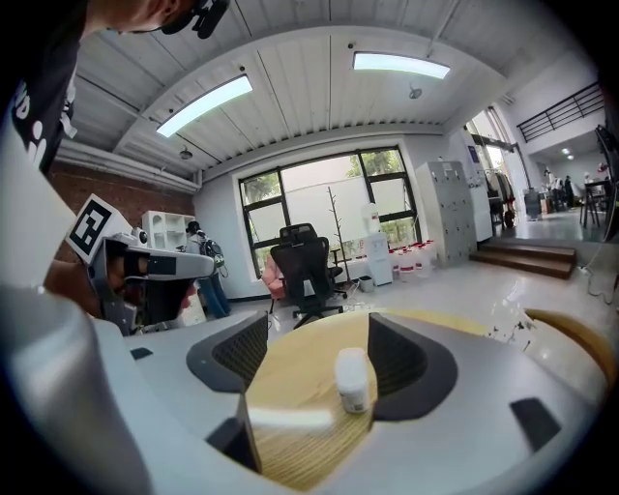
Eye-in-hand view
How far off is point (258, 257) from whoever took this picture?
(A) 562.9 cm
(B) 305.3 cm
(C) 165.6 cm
(B)

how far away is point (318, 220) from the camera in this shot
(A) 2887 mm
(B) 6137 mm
(A)

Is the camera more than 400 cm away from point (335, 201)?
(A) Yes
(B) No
(B)

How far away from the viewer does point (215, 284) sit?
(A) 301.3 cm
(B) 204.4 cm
(B)

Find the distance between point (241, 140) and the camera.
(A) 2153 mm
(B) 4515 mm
(A)

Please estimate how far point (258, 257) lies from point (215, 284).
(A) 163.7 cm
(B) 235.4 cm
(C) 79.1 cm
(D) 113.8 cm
(D)

